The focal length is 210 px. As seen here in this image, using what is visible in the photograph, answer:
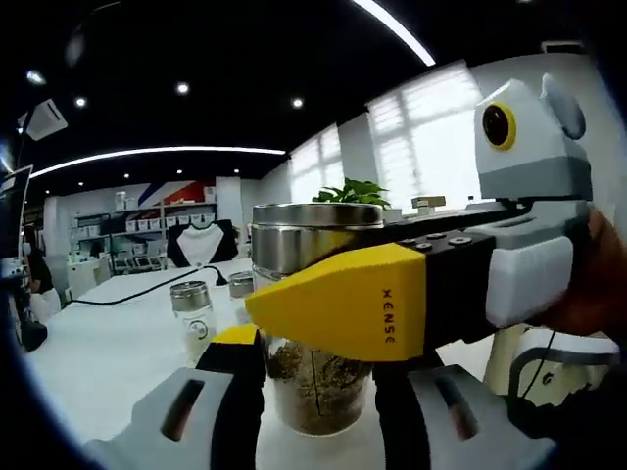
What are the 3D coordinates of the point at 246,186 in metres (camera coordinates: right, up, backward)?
(-1.986, 1.262, -5.223)

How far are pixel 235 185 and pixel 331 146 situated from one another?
2.967 metres

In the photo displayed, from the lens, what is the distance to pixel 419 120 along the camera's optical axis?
2.046m

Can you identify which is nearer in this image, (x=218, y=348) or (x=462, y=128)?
(x=218, y=348)

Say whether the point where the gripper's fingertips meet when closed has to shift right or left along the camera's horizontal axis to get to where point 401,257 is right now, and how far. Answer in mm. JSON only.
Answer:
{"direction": "right", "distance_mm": 19}

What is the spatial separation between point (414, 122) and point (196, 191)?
4.891 meters

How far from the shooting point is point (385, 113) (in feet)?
7.885

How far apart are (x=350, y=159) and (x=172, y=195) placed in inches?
166.80

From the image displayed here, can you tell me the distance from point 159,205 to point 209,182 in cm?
145.8

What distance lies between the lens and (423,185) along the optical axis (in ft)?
7.136

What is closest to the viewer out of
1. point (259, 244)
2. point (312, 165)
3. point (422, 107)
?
point (259, 244)

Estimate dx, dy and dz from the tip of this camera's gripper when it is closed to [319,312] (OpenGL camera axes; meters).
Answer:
(0.003, 0.033, 0.081)

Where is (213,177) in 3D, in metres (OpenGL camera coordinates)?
(-2.817, 1.464, -4.780)

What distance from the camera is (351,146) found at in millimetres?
2952

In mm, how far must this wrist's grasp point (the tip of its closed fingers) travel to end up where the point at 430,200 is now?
1736

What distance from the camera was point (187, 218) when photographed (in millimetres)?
4147

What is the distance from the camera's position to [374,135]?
103.03 inches

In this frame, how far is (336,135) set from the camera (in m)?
3.225

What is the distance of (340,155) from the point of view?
10.394 ft

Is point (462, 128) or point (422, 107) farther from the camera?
point (422, 107)

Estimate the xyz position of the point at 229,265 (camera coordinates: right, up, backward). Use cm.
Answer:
(-41.9, -15.1, -88.5)

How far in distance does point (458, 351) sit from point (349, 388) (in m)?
0.144

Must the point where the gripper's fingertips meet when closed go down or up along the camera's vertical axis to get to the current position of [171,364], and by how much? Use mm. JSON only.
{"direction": "down", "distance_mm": 96}

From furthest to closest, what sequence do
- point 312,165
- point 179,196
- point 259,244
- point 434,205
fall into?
point 179,196, point 312,165, point 434,205, point 259,244

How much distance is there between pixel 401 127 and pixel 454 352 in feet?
9.023

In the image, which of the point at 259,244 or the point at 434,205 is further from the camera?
the point at 434,205

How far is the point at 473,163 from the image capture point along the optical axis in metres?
1.641
